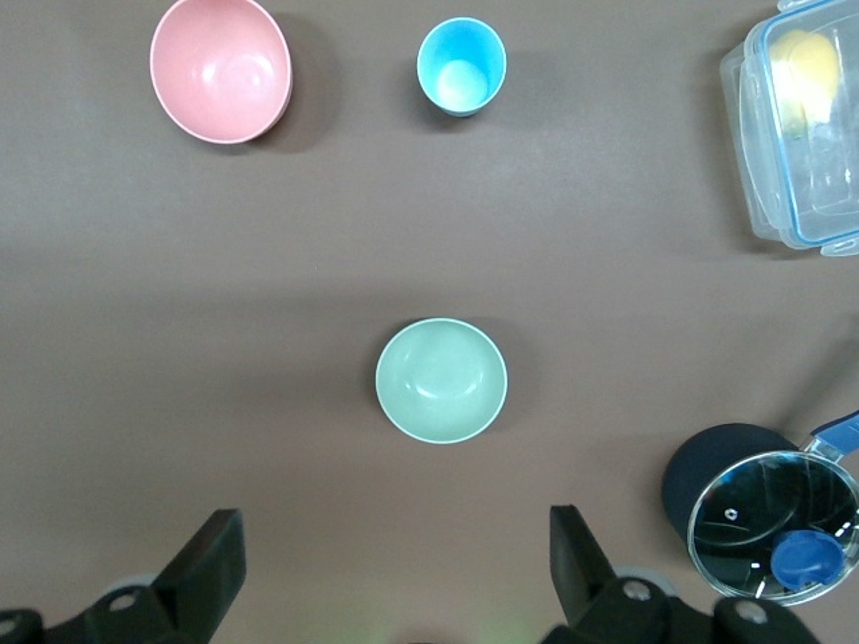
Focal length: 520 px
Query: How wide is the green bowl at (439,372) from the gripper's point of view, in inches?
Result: approx. 5.5 inches
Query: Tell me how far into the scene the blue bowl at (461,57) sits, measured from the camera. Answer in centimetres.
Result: approx. 51.0 centimetres
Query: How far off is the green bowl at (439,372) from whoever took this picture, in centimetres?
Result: approx. 58.3 centimetres
